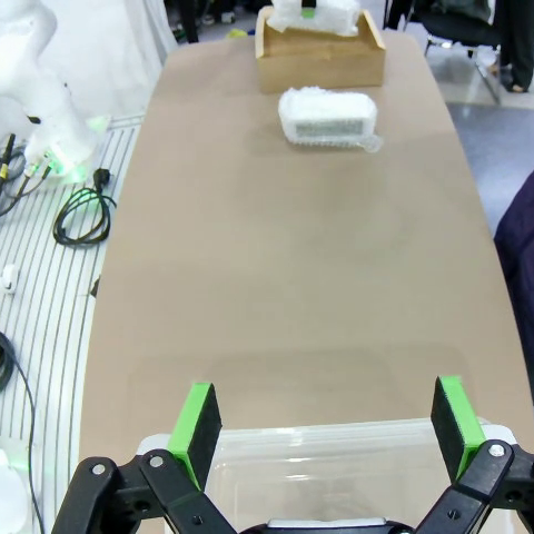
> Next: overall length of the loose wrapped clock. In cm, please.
Estimated 15.5 centimetres.
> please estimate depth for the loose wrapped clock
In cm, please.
About 60.1 centimetres from the camera.
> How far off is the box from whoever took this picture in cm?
Somewhere near 67.4 centimetres.
